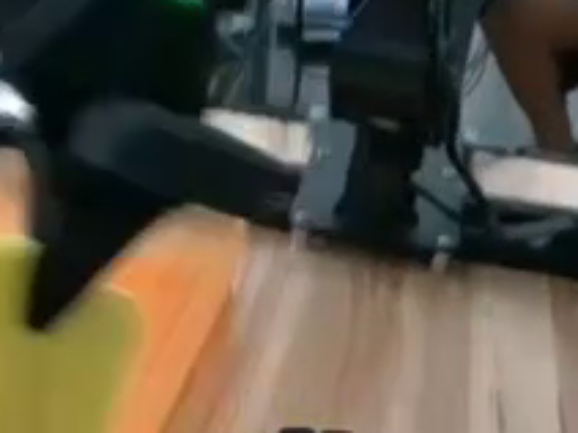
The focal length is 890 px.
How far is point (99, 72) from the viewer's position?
26.0 cm

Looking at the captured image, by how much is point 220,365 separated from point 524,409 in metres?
0.19

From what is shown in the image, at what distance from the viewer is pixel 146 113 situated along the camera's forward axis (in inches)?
10.55

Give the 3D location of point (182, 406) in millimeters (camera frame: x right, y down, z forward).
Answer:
(-65, 115, 526)

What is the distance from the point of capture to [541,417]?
21.46 inches

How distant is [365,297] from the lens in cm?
63.8

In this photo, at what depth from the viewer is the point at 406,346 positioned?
23.32 inches

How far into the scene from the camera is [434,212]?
69.6 centimetres

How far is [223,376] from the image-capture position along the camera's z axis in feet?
1.81

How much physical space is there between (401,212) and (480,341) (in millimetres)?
127

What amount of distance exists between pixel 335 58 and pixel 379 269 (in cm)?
15.6

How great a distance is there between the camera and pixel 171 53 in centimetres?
27.3

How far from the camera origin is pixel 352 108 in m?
0.65

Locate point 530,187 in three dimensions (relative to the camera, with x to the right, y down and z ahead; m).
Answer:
(0.200, -0.022, 0.758)

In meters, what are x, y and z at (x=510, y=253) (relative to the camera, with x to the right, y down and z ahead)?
(0.167, 0.030, 0.683)
